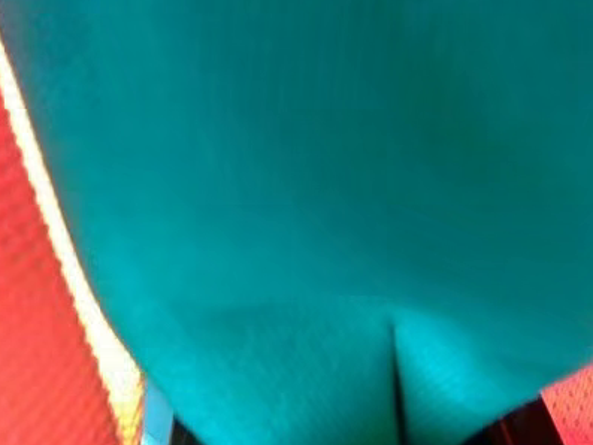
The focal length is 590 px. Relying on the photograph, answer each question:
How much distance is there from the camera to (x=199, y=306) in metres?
0.060

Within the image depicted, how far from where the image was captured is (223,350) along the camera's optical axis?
0.193ft

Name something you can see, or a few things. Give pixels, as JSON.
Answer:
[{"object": "teal fabric", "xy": [389, 271]}]

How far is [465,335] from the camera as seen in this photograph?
62 mm

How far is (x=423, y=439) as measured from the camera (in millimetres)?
62

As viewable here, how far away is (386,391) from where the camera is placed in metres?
0.060

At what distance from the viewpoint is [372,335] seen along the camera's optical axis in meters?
0.060

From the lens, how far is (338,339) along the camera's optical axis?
0.193 feet

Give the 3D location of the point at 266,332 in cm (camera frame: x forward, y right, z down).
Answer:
(5.8, -0.3, 1.1)

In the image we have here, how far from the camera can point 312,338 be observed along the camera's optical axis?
0.191 ft

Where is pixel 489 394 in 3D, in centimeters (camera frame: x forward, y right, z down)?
(6.1, 1.9, 1.7)
